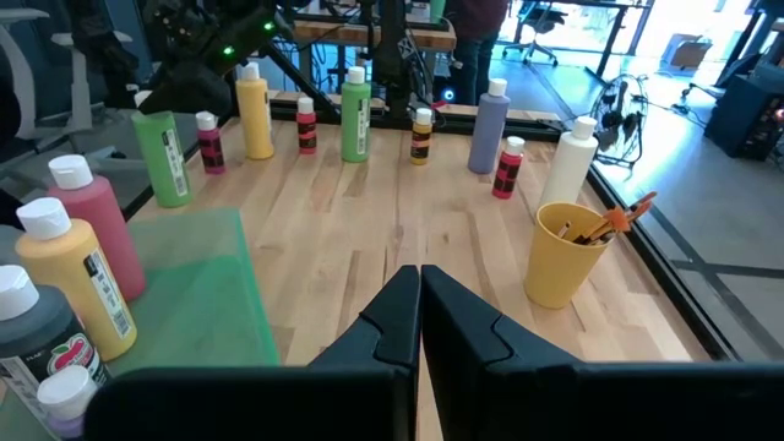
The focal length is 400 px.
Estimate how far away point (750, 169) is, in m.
2.747
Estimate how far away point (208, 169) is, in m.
0.667
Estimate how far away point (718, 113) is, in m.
3.038
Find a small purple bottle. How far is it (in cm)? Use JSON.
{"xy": [494, 102], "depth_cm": 65.6}
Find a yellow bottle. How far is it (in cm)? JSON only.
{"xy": [58, 249], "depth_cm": 30.2}
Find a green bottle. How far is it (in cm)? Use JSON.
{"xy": [355, 108], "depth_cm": 66.9}
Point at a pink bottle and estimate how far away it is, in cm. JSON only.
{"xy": [82, 190], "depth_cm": 36.0}
